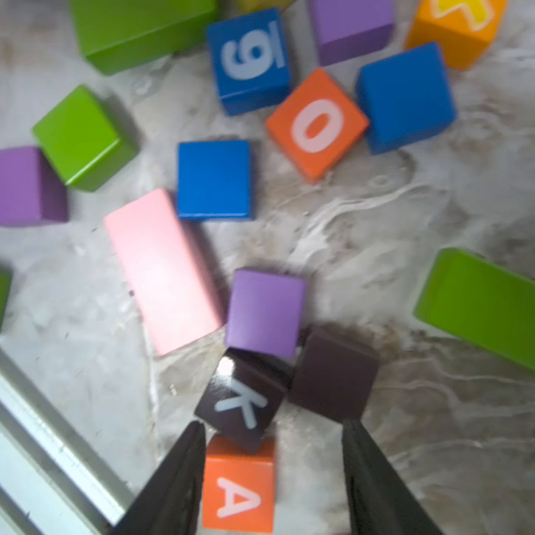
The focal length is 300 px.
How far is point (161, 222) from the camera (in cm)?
12.2
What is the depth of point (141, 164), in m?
0.138
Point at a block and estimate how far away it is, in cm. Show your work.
Location: (493, 307)
Endpoints: (495, 352), (528, 279)
Span in the image = sqrt((528 - 495)^2 + (352 - 279)^2) = 80 px
Real span: about 2.8 cm
Distance = focal length * real span / span in the image = 300 * 2.8 / 80 = 10.5 cm
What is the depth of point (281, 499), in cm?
13.7
